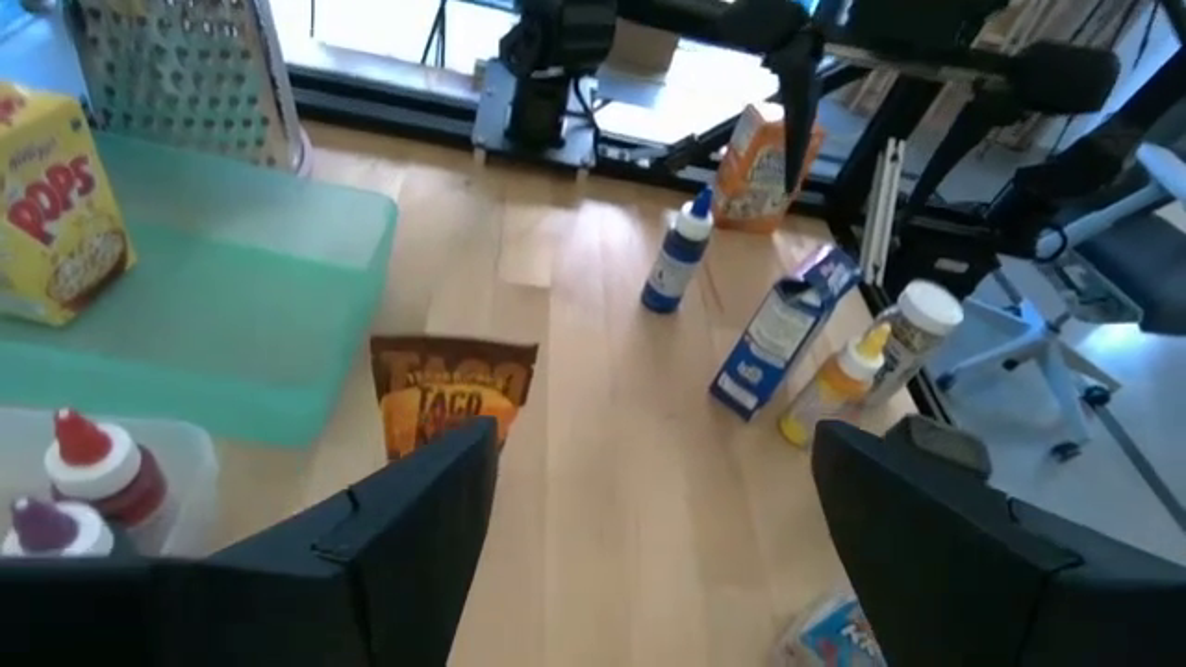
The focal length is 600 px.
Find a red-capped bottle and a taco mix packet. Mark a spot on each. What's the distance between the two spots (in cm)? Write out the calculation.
Red-capped bottle: at (104, 469), depth ≈ 23.1 cm
Taco mix packet: at (451, 380), depth ≈ 30.3 cm
Difference across the image ≈ 12.2 cm
Depth difference = 30.3 - 23.1 = 7.2 cm
Total distance = √(difference across the image² + depth difference²) = √(12.2² + 7.2²) = 14.2 cm
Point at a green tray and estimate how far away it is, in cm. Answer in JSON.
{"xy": [215, 341], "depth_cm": 39.2}
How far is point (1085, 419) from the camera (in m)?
1.819
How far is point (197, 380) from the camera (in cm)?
30.5
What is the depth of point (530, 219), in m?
0.566
